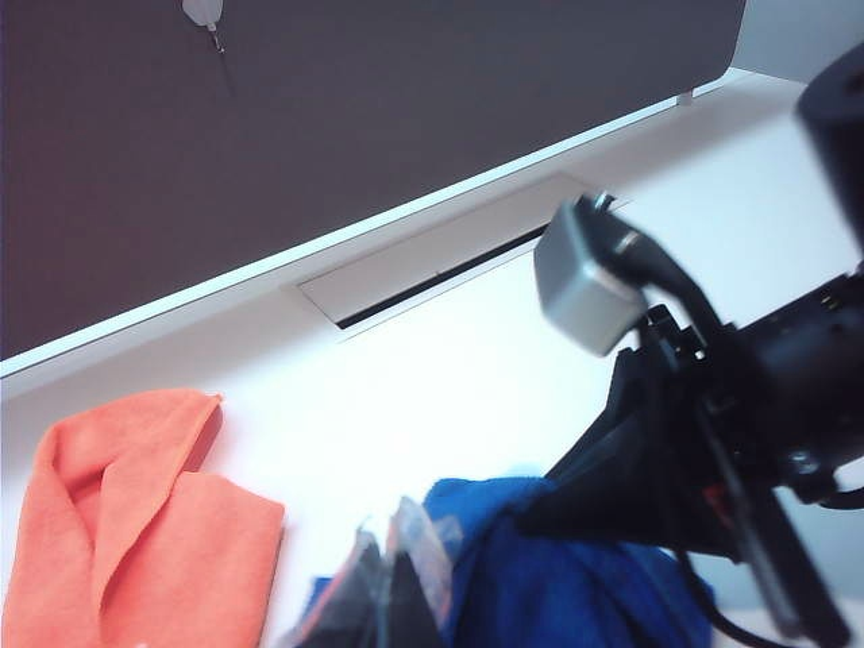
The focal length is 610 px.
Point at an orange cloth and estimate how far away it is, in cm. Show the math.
Position in the image: (135, 528)
Edges: (20, 518), (282, 518)
Size in the image = 282 − 20 = 262 px
True size ≈ 16.5 cm
Depth = focal length × true size ÷ size in the image = 610 × 16.5 ÷ 262 = 38.4 cm
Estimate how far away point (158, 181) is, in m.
0.515
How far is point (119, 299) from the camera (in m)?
0.545
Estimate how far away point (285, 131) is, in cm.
56.2
